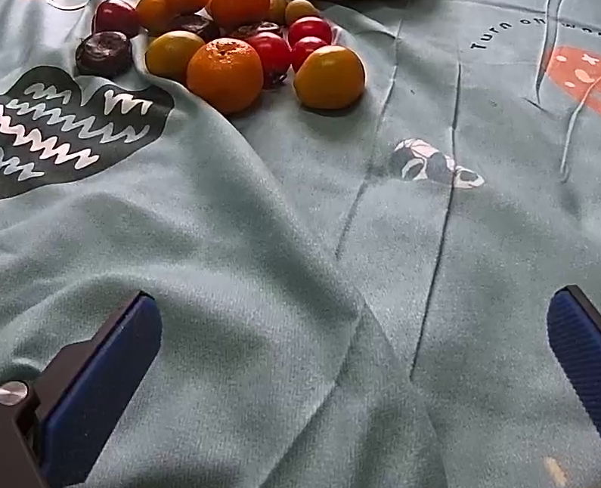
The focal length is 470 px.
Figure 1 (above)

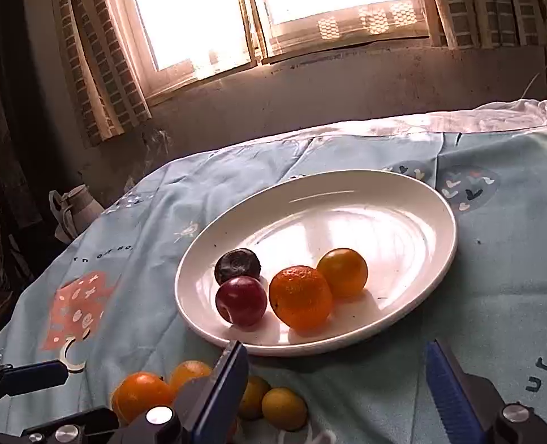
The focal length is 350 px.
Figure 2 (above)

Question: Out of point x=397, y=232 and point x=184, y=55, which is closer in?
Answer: Point x=397, y=232

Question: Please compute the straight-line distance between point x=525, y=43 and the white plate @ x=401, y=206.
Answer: 76.1 cm

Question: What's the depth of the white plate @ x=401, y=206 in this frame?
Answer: 32.8 cm

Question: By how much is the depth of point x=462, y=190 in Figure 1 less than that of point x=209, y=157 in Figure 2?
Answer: 53.8 cm

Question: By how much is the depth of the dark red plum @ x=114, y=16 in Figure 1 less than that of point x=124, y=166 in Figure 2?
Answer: 110.6 cm

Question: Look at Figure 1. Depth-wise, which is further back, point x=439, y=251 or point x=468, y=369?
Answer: Point x=439, y=251

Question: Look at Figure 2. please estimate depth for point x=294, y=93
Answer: 108.8 cm

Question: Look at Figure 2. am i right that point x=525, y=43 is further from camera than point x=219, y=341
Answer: Yep

